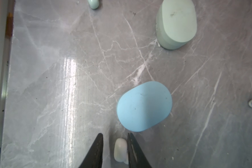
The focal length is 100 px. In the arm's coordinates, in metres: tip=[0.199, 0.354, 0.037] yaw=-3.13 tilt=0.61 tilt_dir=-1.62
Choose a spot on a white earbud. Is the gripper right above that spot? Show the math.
White earbud: pixel (120, 149)
Spot straight below the gripper: (113, 130)
Error right in the image ≈ 0.007 m
Error up in the image ≈ -0.015 m
Image right, in the arm's axes = (cos(yaw), sin(yaw)) = (cos(-3.13), sin(-3.13)) = (-1.000, -0.012)
Image up, in the arm's axes = (-sin(yaw), cos(yaw)) = (0.012, -1.000)
Move = error right * image right + error up * image up = 0.007 * (-1.000, -0.012) + (-0.015) * (0.012, -1.000) = (-0.007, 0.015) m
New position = tip + move = (0.199, 0.354) + (-0.007, 0.015) = (0.192, 0.369) m
Distance to move = sqrt((-0.007)^2 + 0.015^2) = 0.017 m
Lined up (within 0.02 m)? 0.017 < 0.02, so yes
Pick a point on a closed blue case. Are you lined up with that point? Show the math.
Closed blue case: pixel (144, 106)
Spot straight below the gripper: (113, 130)
Error right in the image ≈ 0.030 m
Error up in the image ≈ 0.028 m
Image right, in the arm's axes = (cos(yaw), sin(yaw)) = (cos(-3.13), sin(-3.13)) = (-1.000, -0.012)
Image up, in the arm's axes = (-sin(yaw), cos(yaw)) = (0.012, -1.000)
Move = error right * image right + error up * image up = 0.030 * (-1.000, -0.012) + 0.028 * (0.012, -1.000) = (-0.030, -0.028) m
New position = tip + move = (0.199, 0.354) + (-0.030, -0.028) = (0.169, 0.326) m
Distance to move = sqrt((-0.030)^2 + (-0.028)^2) = 0.041 m
Lined up (within 0.02 m)? 0.041 >= 0.02, so no
